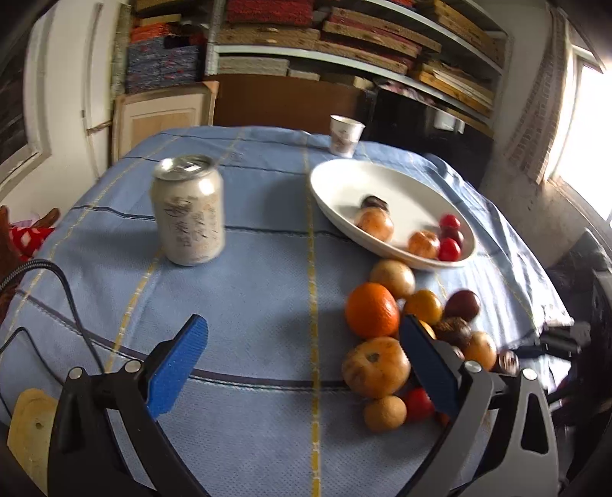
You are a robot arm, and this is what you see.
- Straight-line distance, the point at (343, 70) to the point at (425, 95)?
A: 113.2 centimeters
B: 80.4 centimeters
C: 40.6 centimeters
D: 57.1 centimeters
- D
- The point at (386, 284) is how far from the point at (151, 137)?
A: 60.1 centimeters
B: 28.6 centimeters
C: 126.2 centimeters
- A
- State how much farther from the camera the point at (425, 95) is than the point at (151, 137).
A: 32.0 centimeters
B: 69.1 centimeters
C: 47.0 centimeters
- B
- What is the distance between the point at (310, 427) and the point at (377, 81), measured point to point?
A: 287.0 centimeters
B: 159.6 centimeters
C: 49.3 centimeters
D: 88.7 centimeters
- B
- Which is more close to camera, the point at (343, 70) or the point at (310, 427)?
A: the point at (343, 70)
B: the point at (310, 427)
- B
